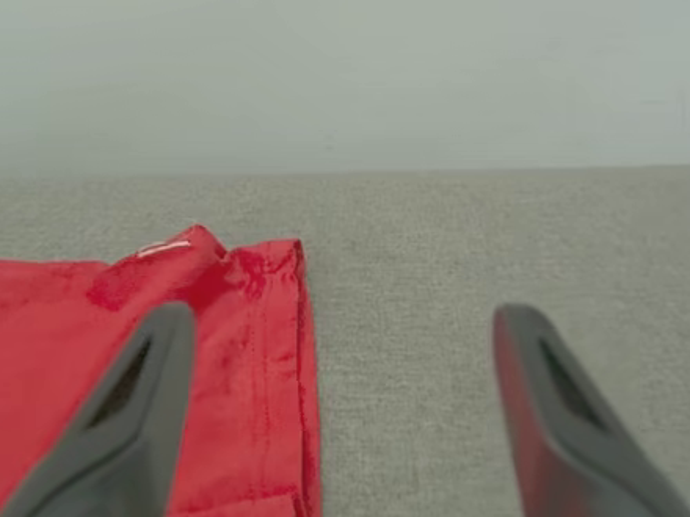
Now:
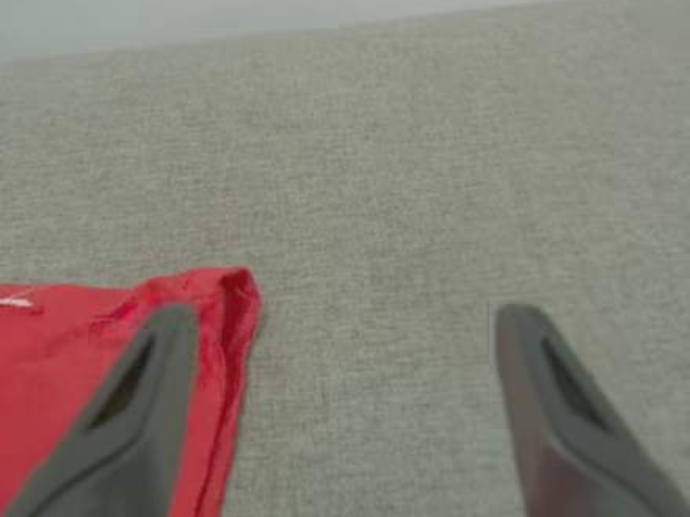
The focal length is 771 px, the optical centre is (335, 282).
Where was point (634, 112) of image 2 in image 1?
[669, 272]
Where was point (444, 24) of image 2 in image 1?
[514, 181]
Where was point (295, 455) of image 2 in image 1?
[392, 516]
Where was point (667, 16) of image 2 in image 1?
out of view
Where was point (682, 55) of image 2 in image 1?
out of view
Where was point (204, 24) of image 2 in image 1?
[301, 152]
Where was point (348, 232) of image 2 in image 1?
[435, 348]
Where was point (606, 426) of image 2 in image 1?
on the gripper
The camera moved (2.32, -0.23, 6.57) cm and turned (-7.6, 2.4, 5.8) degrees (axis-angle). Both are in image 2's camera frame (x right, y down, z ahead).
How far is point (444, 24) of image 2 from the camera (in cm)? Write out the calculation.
Same point in image 1: (514, 181)
Lens distortion: small
With the camera's turn undone = (514, 181) rotated by (7.6, -2.4, -5.8) degrees = (468, 59)
Shift in y = 59 - 24 = 35 px
Pixels from centre = 59 - 282 = -223 px
Depth = (focal length × move down - pixels from centre × move ahead) / shift = (771 × (-0.23) - (-223) × 6.57) / 35 = (-177.33 - (-1465.11)) / 35 = 1287.78 / 35 = 36.8 cm
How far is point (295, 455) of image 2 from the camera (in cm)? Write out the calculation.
Same point in image 1: (392, 516)
Lens distortion: small
With the camera's turn undone = (392, 516) rotated by (7.6, -2.4, -5.8) degrees = (376, 403)
Shift in x = 376 - 295 = 81 px
Pixels from centre = 376 - 335 = 41 px
Depth = (focal length × move right - pixels from centre × move ahead) / shift = (771 × 2.32 - 41 × 6.57) / 81 = (1788.72 - 269.37) / 81 = 1519.35 / 81 = 18.8 cm
